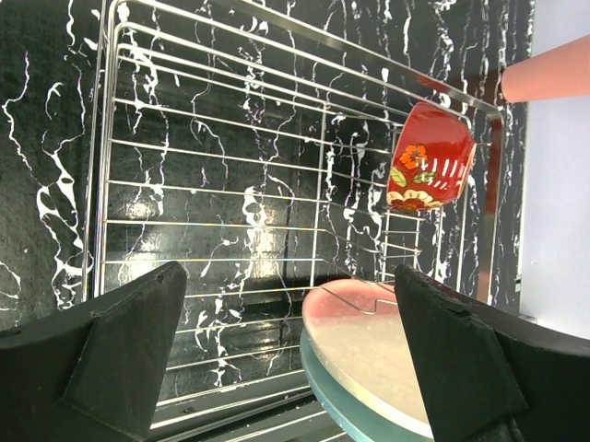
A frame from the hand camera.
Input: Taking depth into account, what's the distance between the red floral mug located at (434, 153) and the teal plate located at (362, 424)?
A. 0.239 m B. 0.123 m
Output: A.
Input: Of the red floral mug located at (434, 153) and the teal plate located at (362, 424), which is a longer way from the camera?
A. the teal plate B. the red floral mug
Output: B.
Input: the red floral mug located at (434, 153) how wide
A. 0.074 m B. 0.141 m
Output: A.
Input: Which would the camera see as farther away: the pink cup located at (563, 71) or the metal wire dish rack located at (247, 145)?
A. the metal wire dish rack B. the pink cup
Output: B.
